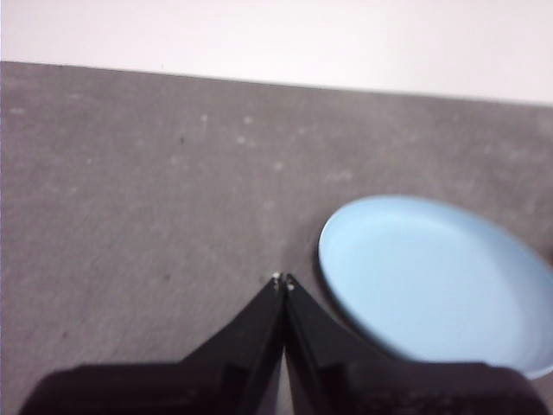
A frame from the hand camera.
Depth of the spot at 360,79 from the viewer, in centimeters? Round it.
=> 78
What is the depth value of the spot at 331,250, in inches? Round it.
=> 13
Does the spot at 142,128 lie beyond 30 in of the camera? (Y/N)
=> N
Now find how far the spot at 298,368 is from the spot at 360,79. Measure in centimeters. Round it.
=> 76
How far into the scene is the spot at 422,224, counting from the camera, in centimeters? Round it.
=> 39
